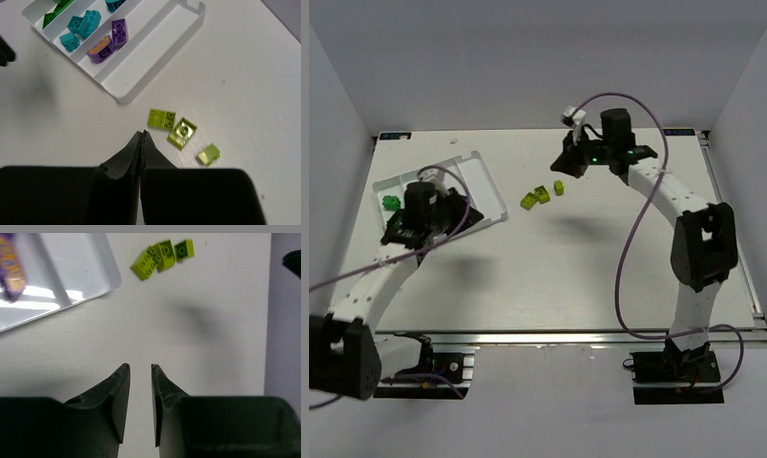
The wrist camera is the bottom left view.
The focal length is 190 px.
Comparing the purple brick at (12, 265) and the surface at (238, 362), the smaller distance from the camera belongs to the purple brick at (12, 265).
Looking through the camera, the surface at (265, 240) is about 62.4 cm away.
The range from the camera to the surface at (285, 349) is 68.8 cm.
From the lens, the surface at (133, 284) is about 31.5 cm away.
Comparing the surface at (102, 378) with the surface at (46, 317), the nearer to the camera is the surface at (46, 317).
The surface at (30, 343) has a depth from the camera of 23.0 cm.
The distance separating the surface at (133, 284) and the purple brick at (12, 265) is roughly 17.4 cm.
